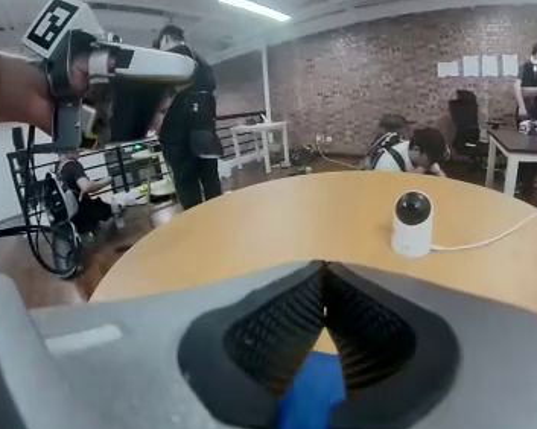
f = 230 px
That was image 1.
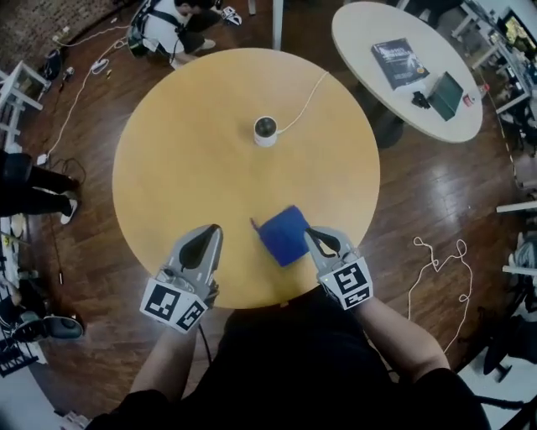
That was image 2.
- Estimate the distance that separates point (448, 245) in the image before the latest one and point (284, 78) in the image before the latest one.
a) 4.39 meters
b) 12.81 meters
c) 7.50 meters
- a)
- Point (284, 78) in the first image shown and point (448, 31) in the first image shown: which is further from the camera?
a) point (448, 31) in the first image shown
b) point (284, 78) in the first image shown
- b)
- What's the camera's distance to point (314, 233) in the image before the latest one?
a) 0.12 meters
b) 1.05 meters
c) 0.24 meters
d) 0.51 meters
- d)
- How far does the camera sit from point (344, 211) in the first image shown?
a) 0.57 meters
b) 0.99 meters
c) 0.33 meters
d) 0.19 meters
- a)
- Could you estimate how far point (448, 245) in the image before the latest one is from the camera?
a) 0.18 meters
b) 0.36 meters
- b)
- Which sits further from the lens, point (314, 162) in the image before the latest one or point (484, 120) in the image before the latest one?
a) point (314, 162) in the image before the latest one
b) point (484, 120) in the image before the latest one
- a)
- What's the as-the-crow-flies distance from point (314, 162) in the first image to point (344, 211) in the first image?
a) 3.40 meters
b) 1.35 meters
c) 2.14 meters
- a)
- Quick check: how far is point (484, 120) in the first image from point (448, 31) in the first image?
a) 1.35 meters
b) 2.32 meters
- a)
